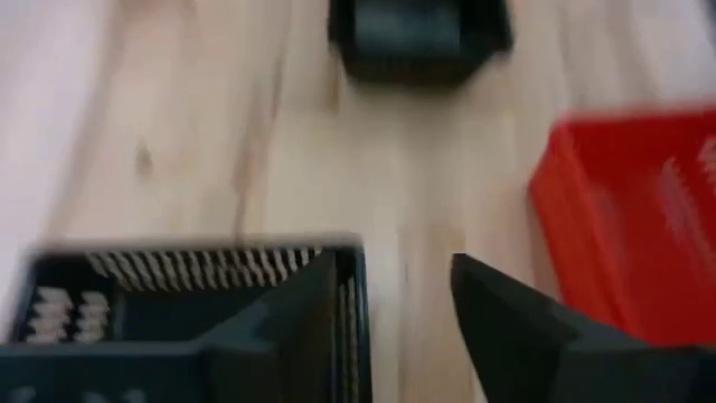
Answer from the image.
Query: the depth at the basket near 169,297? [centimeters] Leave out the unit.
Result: 21.7
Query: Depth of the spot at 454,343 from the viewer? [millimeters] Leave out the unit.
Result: 231
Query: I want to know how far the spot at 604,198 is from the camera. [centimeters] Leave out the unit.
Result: 25.8
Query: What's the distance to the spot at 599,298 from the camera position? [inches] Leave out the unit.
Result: 7.3
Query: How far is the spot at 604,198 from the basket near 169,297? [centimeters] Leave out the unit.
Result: 29.9
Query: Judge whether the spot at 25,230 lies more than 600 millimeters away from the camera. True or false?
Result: false
